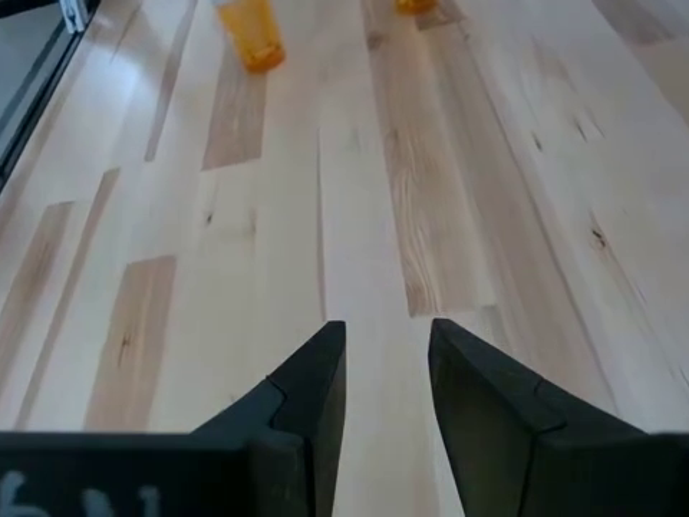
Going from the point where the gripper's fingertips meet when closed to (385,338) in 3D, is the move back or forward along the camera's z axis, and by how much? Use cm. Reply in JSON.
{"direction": "forward", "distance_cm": 12.4}

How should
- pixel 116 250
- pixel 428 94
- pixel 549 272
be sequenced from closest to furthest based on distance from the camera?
1. pixel 549 272
2. pixel 116 250
3. pixel 428 94

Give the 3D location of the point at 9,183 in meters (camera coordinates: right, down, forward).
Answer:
(-0.285, -0.064, 0.394)

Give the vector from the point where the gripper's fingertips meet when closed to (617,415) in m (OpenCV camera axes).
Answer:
(0.102, 0.044, 0.080)

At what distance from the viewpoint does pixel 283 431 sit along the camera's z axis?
59mm

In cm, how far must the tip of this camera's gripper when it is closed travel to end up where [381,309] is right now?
13.4

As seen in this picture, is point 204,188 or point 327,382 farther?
point 204,188

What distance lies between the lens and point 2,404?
10.31 inches

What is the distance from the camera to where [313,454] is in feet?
0.201

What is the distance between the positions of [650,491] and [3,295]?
377 mm

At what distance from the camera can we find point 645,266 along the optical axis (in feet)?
0.736

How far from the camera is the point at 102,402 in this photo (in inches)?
9.74

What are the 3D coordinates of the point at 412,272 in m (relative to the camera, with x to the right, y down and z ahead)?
(0.037, 0.007, 0.253)

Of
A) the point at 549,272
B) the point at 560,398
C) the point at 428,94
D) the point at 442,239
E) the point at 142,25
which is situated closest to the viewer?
the point at 560,398

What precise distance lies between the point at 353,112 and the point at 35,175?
0.902 ft

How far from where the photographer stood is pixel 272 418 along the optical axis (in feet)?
0.205

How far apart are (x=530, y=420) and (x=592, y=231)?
210 millimetres

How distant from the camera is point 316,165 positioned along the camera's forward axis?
0.319m

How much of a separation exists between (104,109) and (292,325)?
31.6 centimetres

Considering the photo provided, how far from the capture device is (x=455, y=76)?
1.121 feet

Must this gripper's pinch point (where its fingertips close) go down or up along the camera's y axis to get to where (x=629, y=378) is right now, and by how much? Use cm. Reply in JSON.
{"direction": "down", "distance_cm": 3.1}

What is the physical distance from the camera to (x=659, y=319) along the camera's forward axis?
0.682 feet

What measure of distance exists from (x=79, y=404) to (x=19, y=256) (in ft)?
0.487

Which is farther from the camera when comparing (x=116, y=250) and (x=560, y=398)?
(x=116, y=250)

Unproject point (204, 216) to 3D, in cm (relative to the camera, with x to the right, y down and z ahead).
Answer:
(-9.4, -2.8, 31.5)
